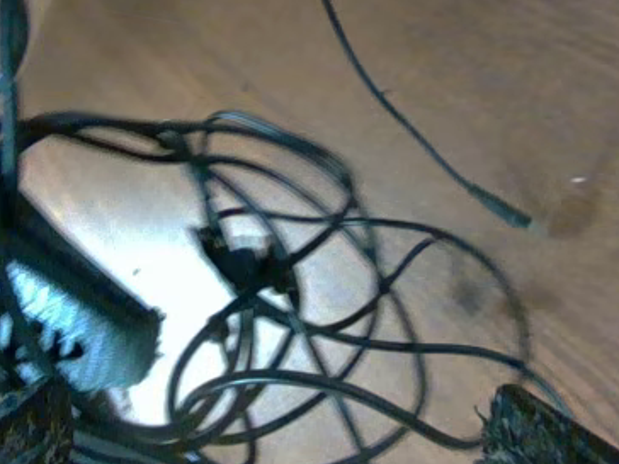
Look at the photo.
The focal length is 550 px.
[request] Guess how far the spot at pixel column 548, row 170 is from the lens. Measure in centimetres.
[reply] 32.9 cm
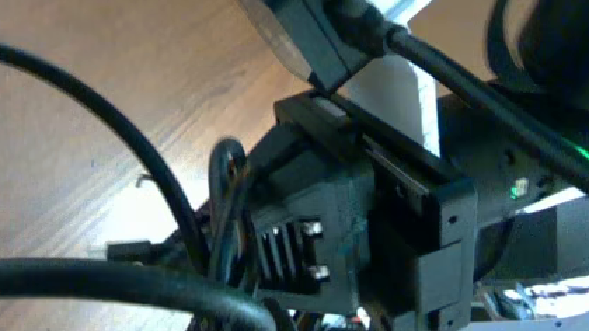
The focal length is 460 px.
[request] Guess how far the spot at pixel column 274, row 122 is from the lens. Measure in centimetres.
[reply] 65.7 cm
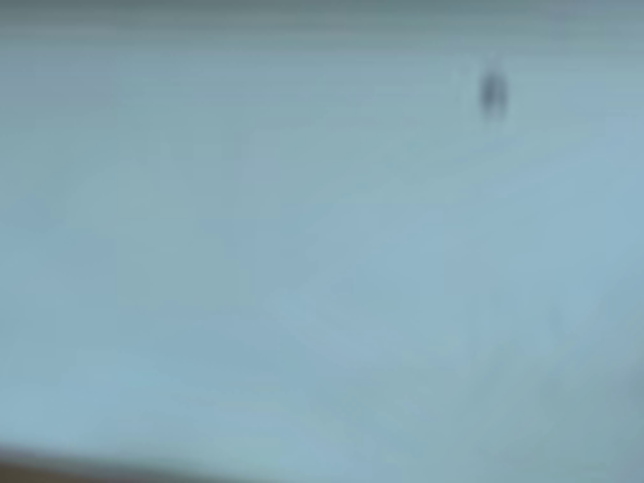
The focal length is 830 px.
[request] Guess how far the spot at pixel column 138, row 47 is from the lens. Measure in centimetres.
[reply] 52.2 cm
